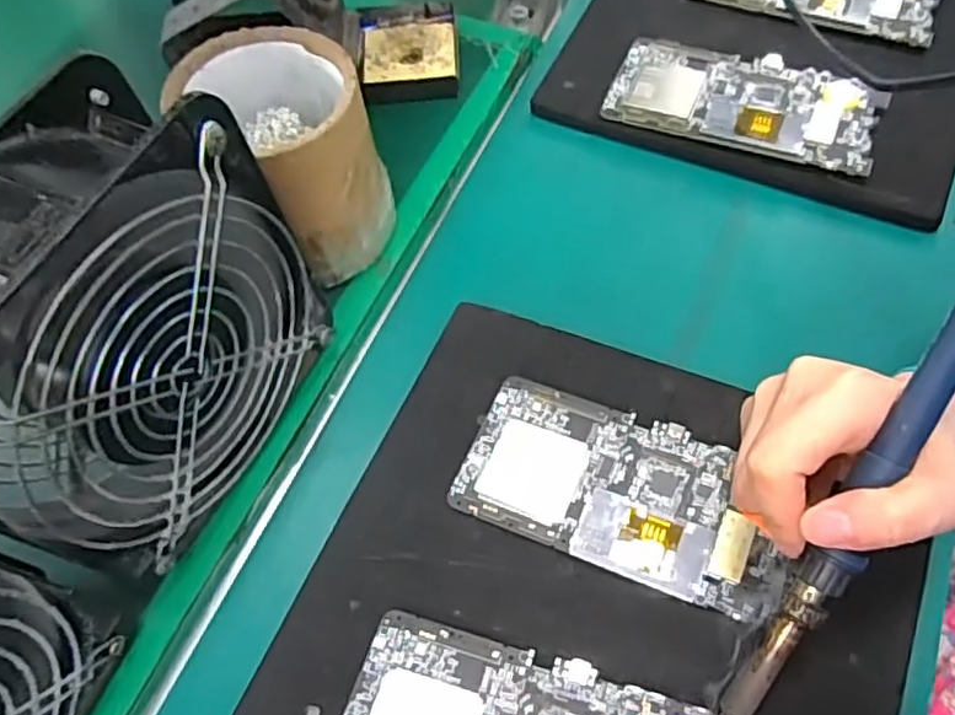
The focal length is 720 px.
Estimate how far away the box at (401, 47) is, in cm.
44.6
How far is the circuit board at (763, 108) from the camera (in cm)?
42.4
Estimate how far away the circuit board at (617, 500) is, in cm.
32.2
